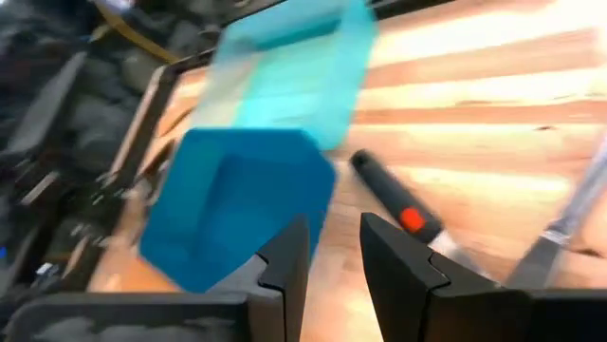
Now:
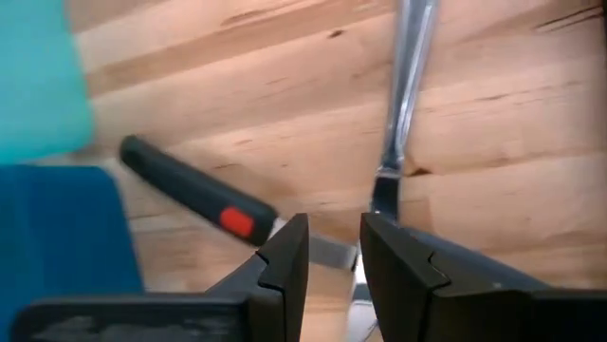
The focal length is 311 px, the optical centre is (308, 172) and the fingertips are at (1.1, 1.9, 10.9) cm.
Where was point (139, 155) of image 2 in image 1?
[364, 160]
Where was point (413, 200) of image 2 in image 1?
[573, 274]
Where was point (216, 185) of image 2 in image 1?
[409, 194]
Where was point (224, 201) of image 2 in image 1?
[408, 204]
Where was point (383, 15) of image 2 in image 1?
[595, 124]
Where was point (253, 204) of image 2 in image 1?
[427, 215]
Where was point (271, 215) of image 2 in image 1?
[437, 226]
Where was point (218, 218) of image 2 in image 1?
[399, 214]
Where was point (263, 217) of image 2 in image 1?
[431, 224]
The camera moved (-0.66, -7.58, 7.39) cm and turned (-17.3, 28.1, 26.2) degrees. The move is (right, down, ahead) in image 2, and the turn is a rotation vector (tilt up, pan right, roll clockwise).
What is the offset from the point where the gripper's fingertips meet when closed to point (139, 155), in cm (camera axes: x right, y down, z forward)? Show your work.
Same point in image 1: (364, 160)
Lens distortion: small
Without the rotation = (364, 160) rotated by (17.3, -28.1, -26.2) degrees = (174, 72)
Shift in y = 72 - 155 = -83 px
Pixels from centre = 72 - 172 = -100 px
Depth = (focal length * move down - pixels from centre * move ahead) / shift = (311 * (-7.58) - (-100) * 7.39) / (-83) = (-2357.38 - (-739)) / (-83) = -1618.38 / (-83) = 19.5 cm
Right of the camera = (x - centre x) * depth / focal length = (139 - 308) * 19.5 / 311 = -10.6 cm
Down from the camera = (y - centre y) * depth / focal length = (155 - 172) * 19.5 / 311 = -1.1 cm
From the fingertips = (right, down, depth) - fingertips = (-10.6, -1.1, 19.5) - (1.1, 1.9, 10.9) = (-11.7, -3.0, 8.6) cm
Between the fingers? no
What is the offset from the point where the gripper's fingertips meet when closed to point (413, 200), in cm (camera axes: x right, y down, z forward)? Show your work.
Same point in image 1: (573, 274)
Lens distortion: small
Without the rotation = (573, 274) rotated by (17.3, -28.1, -26.2) degrees = (373, 99)
Shift in y = 99 - 200 = -101 px
Pixels from centre = 99 - 172 = -73 px
Depth = (focal length * move down - pixels from centre * move ahead) / shift = (311 * (-7.58) - (-73) * 7.39) / (-101) = (-2357.38 - (-539.47)) / (-101) = -1817.91 / (-101) = 18.0 cm
Right of the camera = (x - centre x) * depth / focal length = (413 - 308) * 18.0 / 311 = 6.1 cm
Down from the camera = (y - centre y) * depth / focal length = (200 - 172) * 18.0 / 311 = 1.6 cm
From the fingertips = (right, down, depth) - fingertips = (6.1, 1.6, 18.0) - (1.1, 1.9, 10.9) = (5.0, -0.3, 7.1) cm
Between the fingers? no
